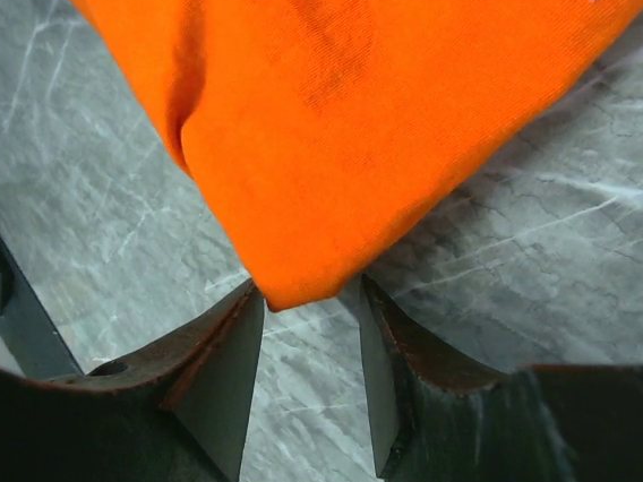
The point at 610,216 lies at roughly 10.1 centimetres from the camera.
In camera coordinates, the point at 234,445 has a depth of 10.9 centimetres.
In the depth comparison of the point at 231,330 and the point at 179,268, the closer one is the point at 231,330.
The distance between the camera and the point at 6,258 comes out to 39.7 centimetres.
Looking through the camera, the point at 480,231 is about 12.2 centimetres away.
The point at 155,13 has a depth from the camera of 13.1 centimetres.
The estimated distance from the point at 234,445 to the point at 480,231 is 8.4 centimetres.
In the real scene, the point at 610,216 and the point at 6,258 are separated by 45.8 centimetres, point to point.
